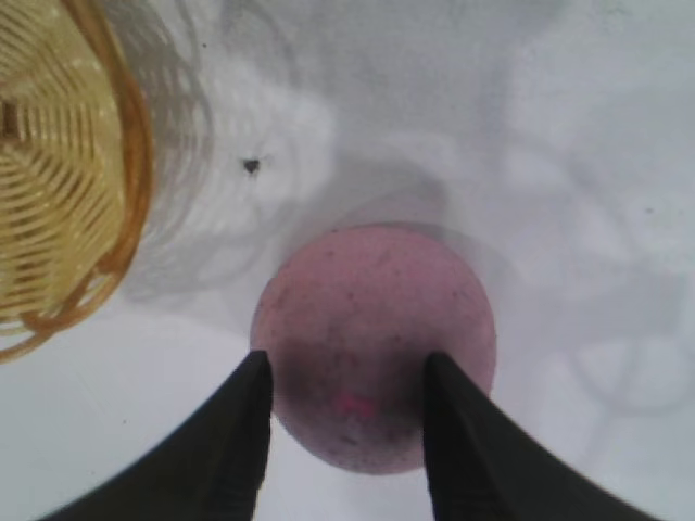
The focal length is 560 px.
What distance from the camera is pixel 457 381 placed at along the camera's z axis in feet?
0.347

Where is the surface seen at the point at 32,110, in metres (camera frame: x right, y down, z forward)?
(-0.084, -0.037, 0.148)

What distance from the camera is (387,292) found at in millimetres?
127

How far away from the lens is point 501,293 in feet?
0.547

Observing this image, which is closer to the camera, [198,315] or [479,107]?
[479,107]

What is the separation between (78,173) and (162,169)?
0.88 inches

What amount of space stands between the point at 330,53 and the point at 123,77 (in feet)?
0.183

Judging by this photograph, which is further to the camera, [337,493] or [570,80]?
[337,493]

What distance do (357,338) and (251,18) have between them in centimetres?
9.0

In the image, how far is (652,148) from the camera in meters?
0.151

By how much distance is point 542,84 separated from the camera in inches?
5.86

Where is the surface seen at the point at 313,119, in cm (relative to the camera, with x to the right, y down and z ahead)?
(-1.1, -3.6, 15.6)

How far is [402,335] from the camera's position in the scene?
4.86 inches

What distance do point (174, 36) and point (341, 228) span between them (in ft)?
0.229

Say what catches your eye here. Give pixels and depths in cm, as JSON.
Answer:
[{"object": "peach", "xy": [375, 315], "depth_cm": 12.4}, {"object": "basket", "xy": [66, 164], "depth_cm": 15.1}]

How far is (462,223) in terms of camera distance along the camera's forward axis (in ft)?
0.529

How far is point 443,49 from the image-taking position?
0.486 feet

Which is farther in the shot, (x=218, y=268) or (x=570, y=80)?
(x=218, y=268)
